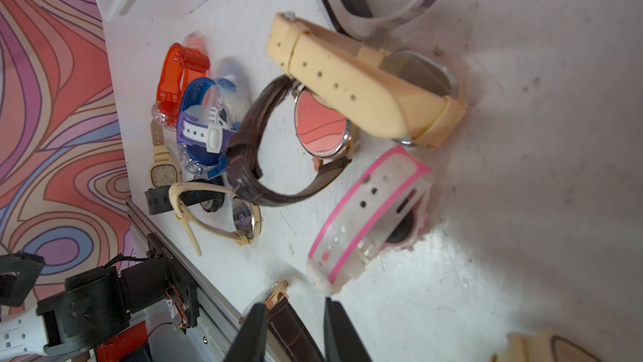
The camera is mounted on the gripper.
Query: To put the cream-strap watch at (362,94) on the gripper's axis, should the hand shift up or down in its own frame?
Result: up
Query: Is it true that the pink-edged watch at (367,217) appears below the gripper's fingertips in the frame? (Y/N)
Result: N
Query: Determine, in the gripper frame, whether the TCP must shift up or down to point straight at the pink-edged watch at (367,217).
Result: up
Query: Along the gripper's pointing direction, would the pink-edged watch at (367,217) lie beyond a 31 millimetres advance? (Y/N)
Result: N
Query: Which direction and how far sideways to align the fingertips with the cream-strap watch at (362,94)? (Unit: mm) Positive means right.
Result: 19
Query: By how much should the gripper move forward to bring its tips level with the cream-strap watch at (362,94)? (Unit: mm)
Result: 22
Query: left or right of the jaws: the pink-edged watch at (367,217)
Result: right
